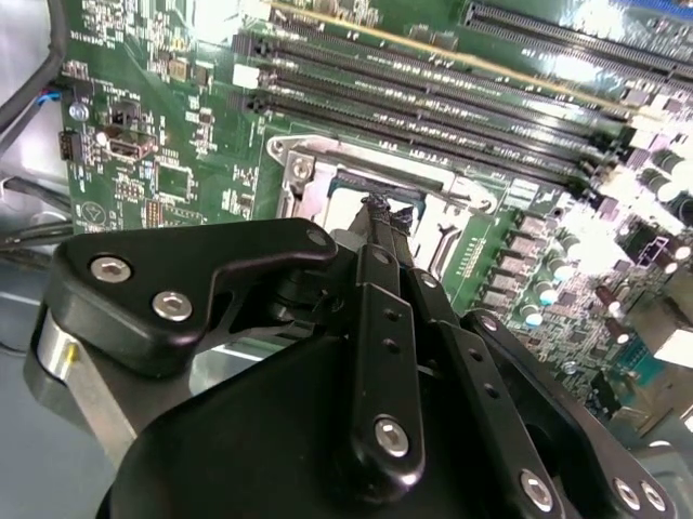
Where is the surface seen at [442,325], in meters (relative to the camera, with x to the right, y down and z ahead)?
(0.023, 0.016, 0.100)

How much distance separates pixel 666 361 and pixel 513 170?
0.417 feet

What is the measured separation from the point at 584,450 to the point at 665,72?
13.7 cm

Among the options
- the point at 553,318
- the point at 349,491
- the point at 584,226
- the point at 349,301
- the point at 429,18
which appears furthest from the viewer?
the point at 553,318

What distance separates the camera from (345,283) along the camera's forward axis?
110 millimetres

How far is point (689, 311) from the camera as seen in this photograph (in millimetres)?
183

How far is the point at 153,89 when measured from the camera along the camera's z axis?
178mm

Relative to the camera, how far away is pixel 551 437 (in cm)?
9.3

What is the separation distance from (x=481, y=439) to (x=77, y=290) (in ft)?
0.227

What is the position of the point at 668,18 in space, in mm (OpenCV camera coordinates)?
(111, -82, 146)

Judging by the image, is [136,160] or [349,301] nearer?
[349,301]

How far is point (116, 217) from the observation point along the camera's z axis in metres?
0.212

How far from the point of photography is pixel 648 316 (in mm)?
200

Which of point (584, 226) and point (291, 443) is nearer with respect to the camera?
point (291, 443)

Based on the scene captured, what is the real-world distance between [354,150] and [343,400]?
131mm

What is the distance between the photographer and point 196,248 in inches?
3.44

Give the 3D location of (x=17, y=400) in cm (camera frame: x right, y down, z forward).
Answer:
(-14.6, 6.4, 18.9)

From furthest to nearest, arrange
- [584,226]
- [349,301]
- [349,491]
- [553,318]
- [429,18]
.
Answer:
[553,318]
[584,226]
[429,18]
[349,301]
[349,491]

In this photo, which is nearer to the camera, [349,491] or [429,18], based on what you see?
[349,491]

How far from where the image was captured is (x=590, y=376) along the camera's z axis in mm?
236

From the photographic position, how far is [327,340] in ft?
0.287

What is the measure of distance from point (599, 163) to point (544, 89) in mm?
37

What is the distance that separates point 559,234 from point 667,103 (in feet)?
0.208
